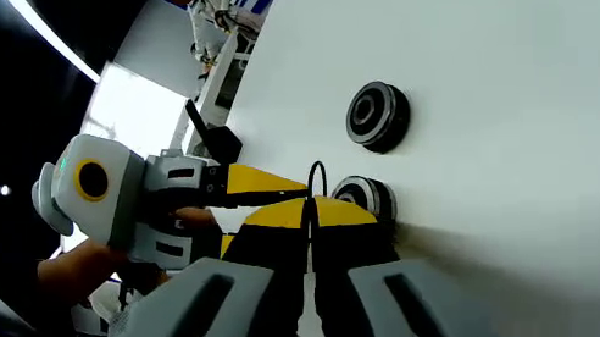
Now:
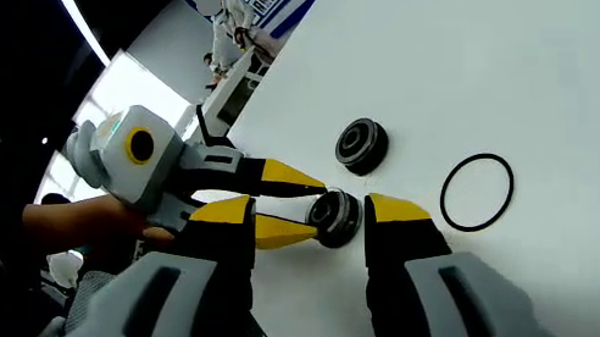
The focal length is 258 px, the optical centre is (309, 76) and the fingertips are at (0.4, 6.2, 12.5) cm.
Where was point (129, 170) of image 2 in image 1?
[89, 209]
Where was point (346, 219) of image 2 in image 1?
[379, 210]
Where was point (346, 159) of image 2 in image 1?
[364, 137]
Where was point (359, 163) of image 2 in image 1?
[380, 139]
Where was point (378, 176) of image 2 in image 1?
[403, 153]
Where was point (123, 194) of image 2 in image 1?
[94, 236]
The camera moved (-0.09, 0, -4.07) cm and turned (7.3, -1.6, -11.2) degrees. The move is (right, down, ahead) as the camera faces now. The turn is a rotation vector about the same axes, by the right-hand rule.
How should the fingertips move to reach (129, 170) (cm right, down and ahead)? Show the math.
Same point in image 1: (89, 209)
Lens distortion: too large to triangulate
Depth by eye ~ 13.9 cm
Right of the camera ~ -12.6 cm
Down from the camera ~ 6.6 cm
From the fingertips = (right, down, depth) - fingertips = (-12.6, 6.6, 13.9) - (0.4, 6.2, 12.5) = (-13.0, 0.4, 1.4) cm
Would closing now pinch that exact spot? no
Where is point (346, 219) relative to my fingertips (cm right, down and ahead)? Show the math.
Same point in image 1: (379, 210)
Lens distortion: noticeable, but triangulation still works here
Without the rotation = (379, 210) rotated by (-7.3, 1.6, 11.2) degrees = (360, 269)
Parallax in y = 269 - 219 = 50 px
Pixels from centre = 269 - 76 = 193 px
Depth = (focal length * move down - pixels from centre * move ahead) / parallax = (258 * 0 - 193 * (-4.07)) / 50 = (0 - (-785.51)) / 50 = 785.51 / 50 = 15.7 cm
Right of the camera ~ 2.5 cm
Down from the camera ~ 9.9 cm
From the fingertips = (right, down, depth) - fingertips = (2.5, 9.9, 15.7) - (0.4, 6.2, 12.5) = (2.1, 3.7, 3.2) cm
Would closing now pinch that exact spot? no
